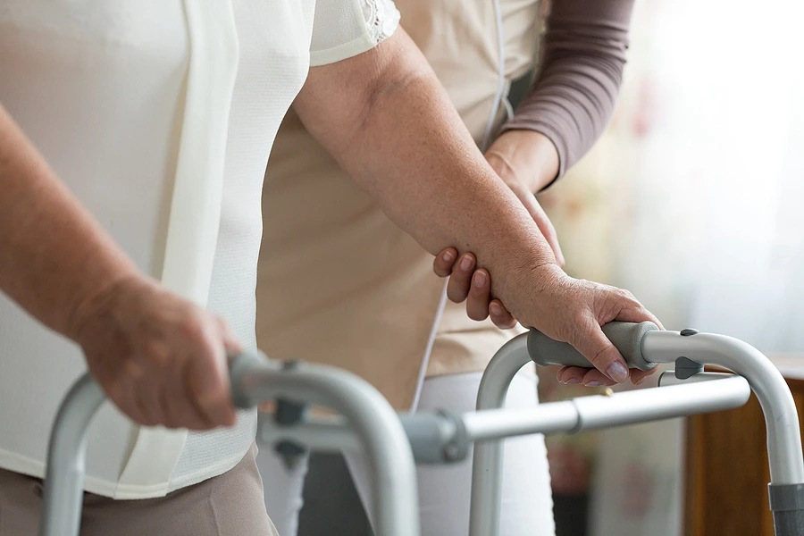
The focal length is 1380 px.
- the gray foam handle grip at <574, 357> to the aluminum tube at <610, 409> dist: 0.19m
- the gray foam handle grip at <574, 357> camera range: 1.23m
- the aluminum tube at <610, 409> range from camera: 1.05m
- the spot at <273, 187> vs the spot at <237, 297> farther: the spot at <273, 187>
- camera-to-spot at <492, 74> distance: 1.65m
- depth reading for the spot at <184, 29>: 1.12m
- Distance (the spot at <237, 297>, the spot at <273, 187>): 0.43m
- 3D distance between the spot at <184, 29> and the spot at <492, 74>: 0.59m
